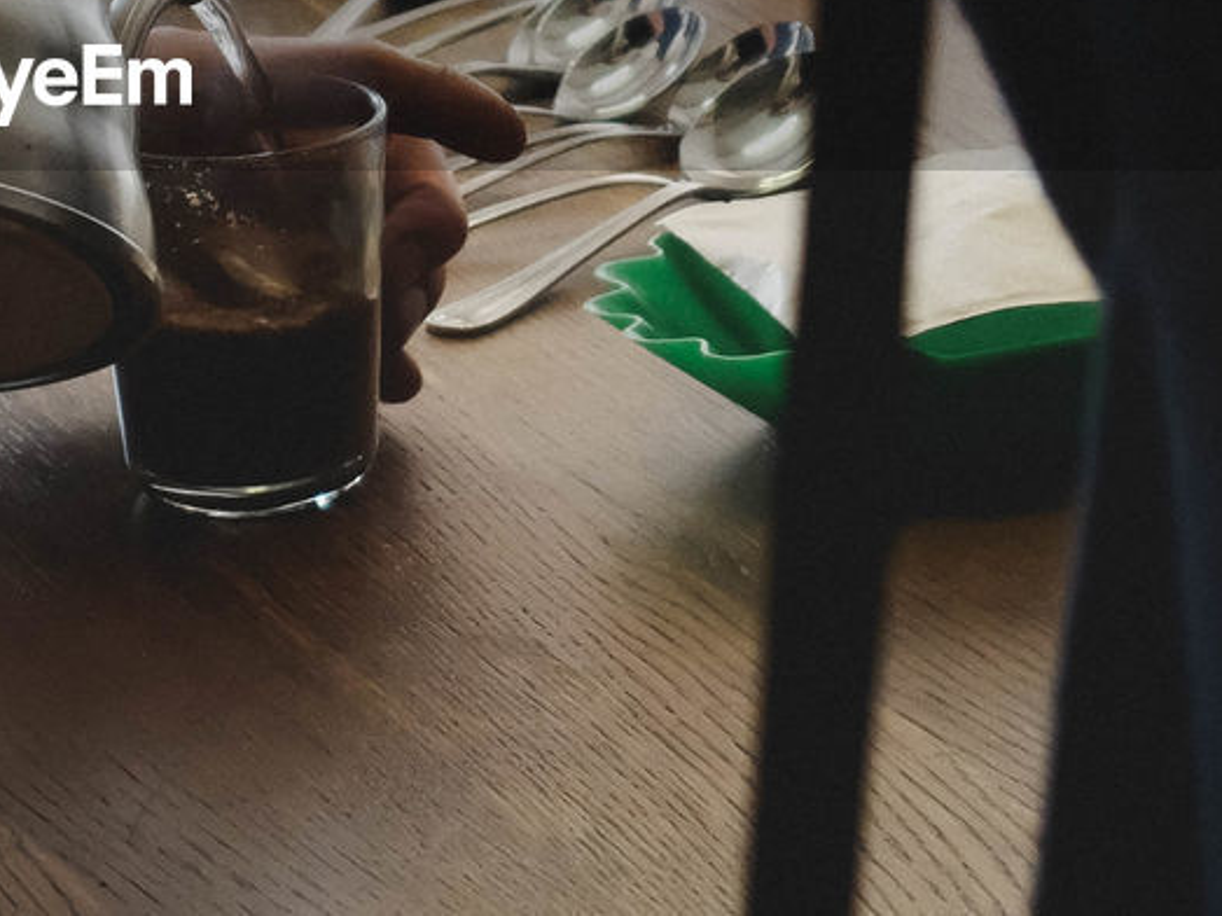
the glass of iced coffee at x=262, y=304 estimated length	92 mm
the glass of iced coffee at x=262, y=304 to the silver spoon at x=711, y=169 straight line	179 mm
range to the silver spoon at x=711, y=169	985 mm
